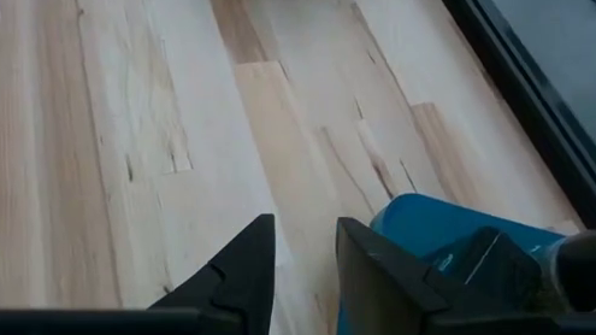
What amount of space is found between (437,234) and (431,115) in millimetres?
140

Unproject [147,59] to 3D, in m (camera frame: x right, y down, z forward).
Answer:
(-0.107, -0.076, 0.270)

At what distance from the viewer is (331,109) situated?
0.968ft

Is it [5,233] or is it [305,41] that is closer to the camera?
[5,233]

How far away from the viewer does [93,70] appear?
25.5 cm

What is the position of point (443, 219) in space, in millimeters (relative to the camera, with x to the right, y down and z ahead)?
(73, 27, 203)

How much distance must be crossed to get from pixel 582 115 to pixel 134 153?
7.005 ft

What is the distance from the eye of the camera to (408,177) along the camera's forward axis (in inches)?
11.26

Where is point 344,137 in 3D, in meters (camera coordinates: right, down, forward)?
(0.033, -0.021, 0.286)

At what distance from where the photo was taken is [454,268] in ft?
0.58

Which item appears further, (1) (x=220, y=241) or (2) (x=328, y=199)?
(2) (x=328, y=199)

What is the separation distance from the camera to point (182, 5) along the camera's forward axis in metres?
0.30

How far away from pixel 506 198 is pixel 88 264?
0.29 meters

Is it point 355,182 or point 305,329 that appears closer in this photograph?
point 305,329

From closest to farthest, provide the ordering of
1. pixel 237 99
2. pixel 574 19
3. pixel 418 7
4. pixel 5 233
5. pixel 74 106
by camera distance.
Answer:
1. pixel 5 233
2. pixel 74 106
3. pixel 237 99
4. pixel 418 7
5. pixel 574 19

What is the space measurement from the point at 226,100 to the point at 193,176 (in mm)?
63

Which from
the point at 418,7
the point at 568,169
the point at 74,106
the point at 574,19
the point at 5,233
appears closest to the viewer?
the point at 5,233

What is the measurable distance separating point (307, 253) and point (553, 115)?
0.24 m

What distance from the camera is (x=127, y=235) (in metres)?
0.21

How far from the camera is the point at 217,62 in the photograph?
28.6 cm

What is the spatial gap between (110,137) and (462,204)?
244mm

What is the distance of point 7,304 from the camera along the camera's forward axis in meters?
0.18

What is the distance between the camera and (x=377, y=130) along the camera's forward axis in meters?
0.30
